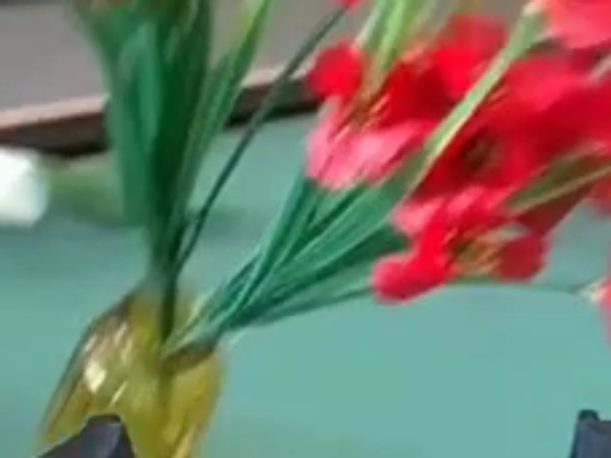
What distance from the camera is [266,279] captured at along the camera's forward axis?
272 mm

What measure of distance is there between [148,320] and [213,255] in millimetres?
175

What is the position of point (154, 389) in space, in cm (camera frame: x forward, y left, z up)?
(29.8, 5.3, -5.6)

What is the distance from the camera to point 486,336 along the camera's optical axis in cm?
50.2

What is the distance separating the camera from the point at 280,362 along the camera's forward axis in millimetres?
438

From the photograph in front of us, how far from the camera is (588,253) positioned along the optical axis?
583 millimetres

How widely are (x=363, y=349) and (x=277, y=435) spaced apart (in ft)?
0.254

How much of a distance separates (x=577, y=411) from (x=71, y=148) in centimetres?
31.7

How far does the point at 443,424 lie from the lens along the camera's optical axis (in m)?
0.452

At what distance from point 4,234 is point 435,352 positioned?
23.7cm

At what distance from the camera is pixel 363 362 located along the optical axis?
45.7 centimetres

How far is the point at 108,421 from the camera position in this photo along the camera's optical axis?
4.16 inches

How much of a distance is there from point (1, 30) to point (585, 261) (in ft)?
4.713

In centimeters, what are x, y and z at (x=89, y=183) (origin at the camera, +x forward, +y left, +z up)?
(43.5, 10.8, 2.2)

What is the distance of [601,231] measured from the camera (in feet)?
1.972

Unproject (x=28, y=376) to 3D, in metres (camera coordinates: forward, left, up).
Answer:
(0.381, 0.124, -0.066)

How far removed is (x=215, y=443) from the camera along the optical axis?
0.396 meters
